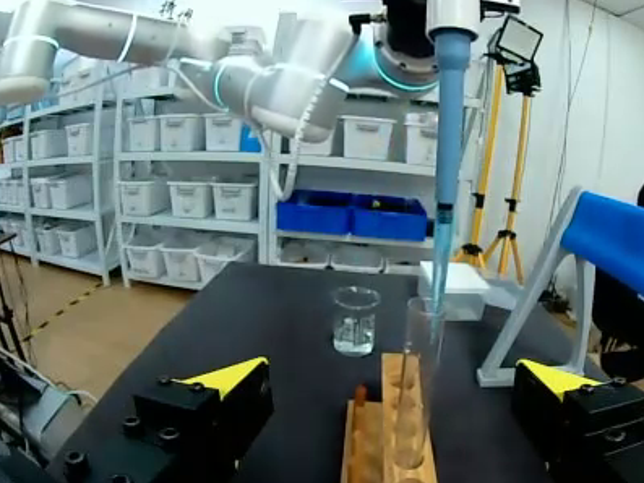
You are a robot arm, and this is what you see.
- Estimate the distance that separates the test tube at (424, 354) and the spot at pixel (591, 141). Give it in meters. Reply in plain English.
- They're about 2.86 m apart.
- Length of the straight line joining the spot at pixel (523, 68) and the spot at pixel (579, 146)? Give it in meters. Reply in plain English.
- 0.98 m
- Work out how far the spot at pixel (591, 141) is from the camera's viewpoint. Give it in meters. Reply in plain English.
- Its depth is about 2.00 m.
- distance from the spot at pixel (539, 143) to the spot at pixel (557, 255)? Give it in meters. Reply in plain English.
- About 2.31 m apart.
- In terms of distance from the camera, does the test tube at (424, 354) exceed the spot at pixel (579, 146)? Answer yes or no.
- No.
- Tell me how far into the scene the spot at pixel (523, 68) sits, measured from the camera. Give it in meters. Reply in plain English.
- The camera is 1.57 m from the spot at pixel (523, 68).
